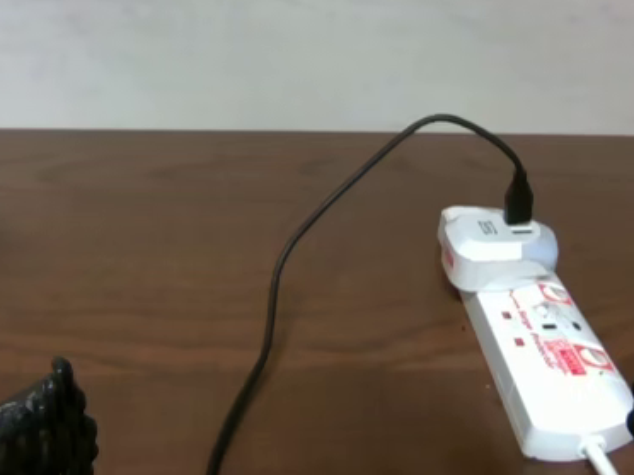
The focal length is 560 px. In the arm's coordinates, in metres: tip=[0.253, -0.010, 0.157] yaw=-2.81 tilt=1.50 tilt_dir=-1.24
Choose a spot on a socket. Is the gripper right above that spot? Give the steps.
Socket: at (542, 361)
Where the gripper would land: below the image
Gap right in the image: about 0.108 m
Gap up in the image: about 0.154 m
Image right, in the arm's axes = (cos(yaw), sin(yaw)) = (cos(-2.81), sin(-2.81)) = (-0.946, -0.326)
Image up, in the arm's axes = (-sin(yaw), cos(yaw)) = (0.326, -0.946)
Move = gap right * image right + gap up * image up = 0.108 * (-0.946, -0.326) + 0.154 * (0.326, -0.946) = (-0.052, -0.181) m
New position = tip + move = (0.253, -0.010) + (-0.052, -0.181) = (0.201, -0.191) m
Distance to move = sqrt((-0.052)^2 + (-0.181)^2) = 0.188 m
Lined up (within 0.02 m)? 0.188 >= 0.02, so no
